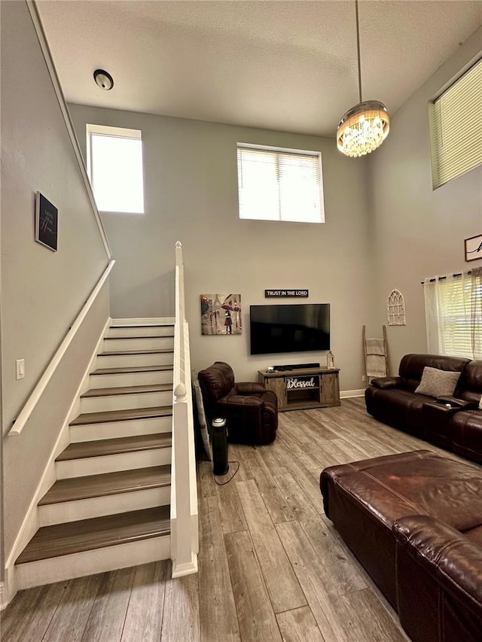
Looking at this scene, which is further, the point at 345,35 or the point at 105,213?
the point at 105,213

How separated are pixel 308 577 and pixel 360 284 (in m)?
4.88

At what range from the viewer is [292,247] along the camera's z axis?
511 centimetres

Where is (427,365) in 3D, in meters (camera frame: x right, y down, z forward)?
(2.73, 0.65, 3.91)

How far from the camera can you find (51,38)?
322 cm

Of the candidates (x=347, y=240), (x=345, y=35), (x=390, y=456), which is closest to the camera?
(x=390, y=456)

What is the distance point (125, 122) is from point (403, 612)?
6.23 meters

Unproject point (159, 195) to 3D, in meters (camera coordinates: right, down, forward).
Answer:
(-1.40, -2.16, 4.58)

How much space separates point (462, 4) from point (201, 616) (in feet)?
20.1

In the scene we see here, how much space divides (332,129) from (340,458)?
5600 millimetres

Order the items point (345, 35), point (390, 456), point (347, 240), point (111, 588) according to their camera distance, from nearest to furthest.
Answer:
point (111, 588)
point (390, 456)
point (345, 35)
point (347, 240)

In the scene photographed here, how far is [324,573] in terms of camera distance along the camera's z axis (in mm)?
1550

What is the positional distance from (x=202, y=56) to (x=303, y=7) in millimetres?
1316

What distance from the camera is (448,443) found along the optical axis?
2955mm

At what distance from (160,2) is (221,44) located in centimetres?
80

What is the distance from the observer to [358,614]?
4.36ft

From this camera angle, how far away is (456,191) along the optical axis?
376cm

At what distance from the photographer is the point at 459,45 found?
363 centimetres

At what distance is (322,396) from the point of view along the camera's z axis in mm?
4652

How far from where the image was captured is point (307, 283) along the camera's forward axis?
5137mm

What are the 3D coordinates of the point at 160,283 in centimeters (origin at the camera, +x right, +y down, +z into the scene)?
(-138, -64, 455)

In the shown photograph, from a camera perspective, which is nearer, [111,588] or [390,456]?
[111,588]

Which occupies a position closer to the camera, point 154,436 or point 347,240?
point 154,436
